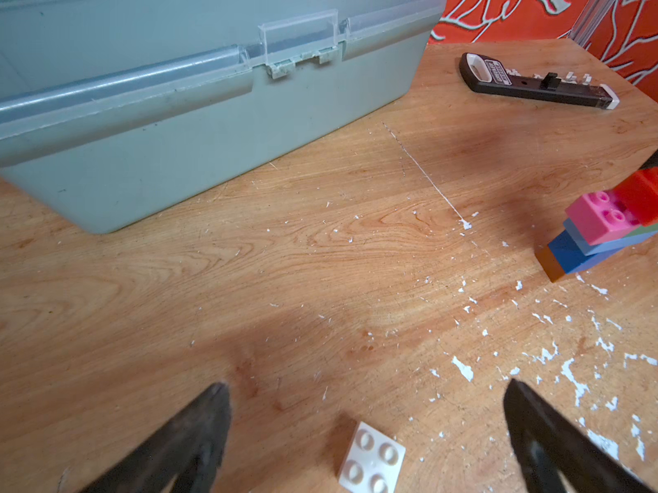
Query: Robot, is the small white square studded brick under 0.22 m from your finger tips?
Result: Yes.
